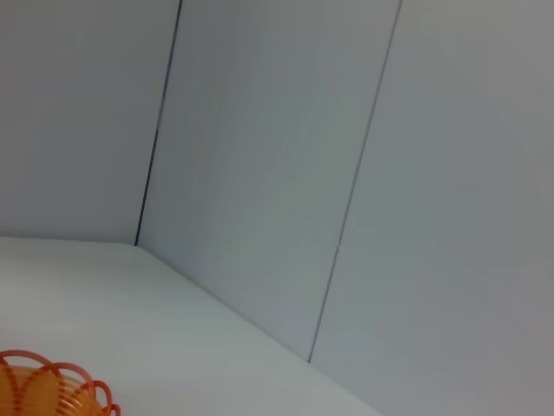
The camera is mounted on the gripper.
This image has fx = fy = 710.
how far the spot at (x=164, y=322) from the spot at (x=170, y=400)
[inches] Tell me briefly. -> Estimated: 7 inches.
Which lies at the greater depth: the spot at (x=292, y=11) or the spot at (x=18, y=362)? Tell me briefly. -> The spot at (x=292, y=11), I'd say.
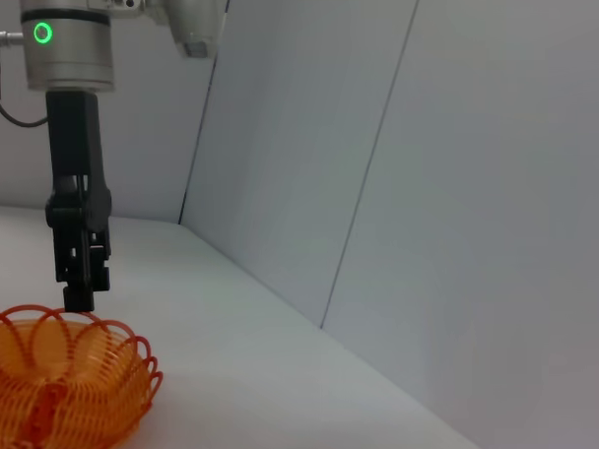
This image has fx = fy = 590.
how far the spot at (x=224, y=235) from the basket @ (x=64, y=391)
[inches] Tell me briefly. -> Estimated: 19 inches.
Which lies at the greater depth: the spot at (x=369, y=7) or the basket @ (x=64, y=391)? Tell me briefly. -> The spot at (x=369, y=7), I'd say.
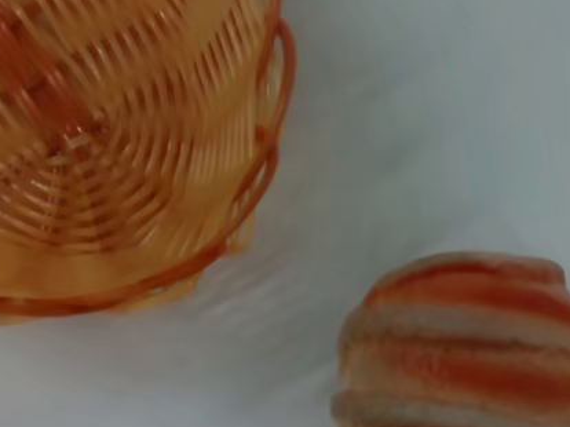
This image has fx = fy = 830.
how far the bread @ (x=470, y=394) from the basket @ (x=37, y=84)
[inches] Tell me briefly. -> Estimated: 5 inches.
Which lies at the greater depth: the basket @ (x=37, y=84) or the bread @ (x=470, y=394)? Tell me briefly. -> The basket, I'd say.
